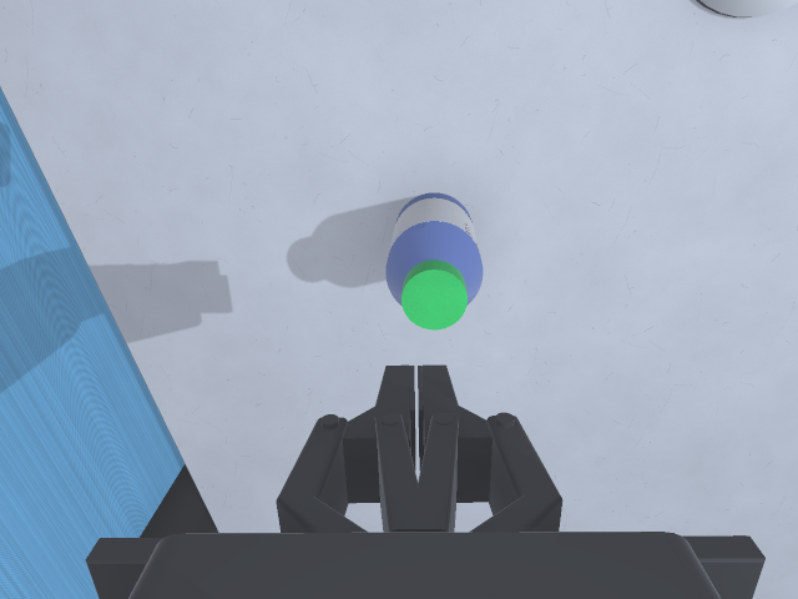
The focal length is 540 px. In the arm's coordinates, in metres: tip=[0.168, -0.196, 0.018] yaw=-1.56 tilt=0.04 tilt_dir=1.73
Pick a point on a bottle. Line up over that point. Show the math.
Bottle: pixel (434, 261)
Spot straight below the gripper: (421, 292)
Offset right in the image ~ 0.006 m
Offset up in the image ~ 0.011 m
Image right, in the arm's axes = (cos(yaw), sin(yaw)) = (cos(-1.56), sin(-1.56)) = (0.011, -1.000)
Image up, in the arm's axes = (-sin(yaw), cos(yaw)) = (1.000, 0.011)
Move = offset right * image right + offset up * image up = 0.006 * (0.011, -1.000) + 0.011 * (1.000, 0.011) = (0.011, -0.006) m
Target = tip + move = (0.168, -0.196) + (0.011, -0.006) = (0.179, -0.202) m
Distance to move = sqrt(0.011**2 + (-0.006)**2) = 0.013 m
Lined up before the move (within 0.02 m)? 0.013 < 0.02, so yes
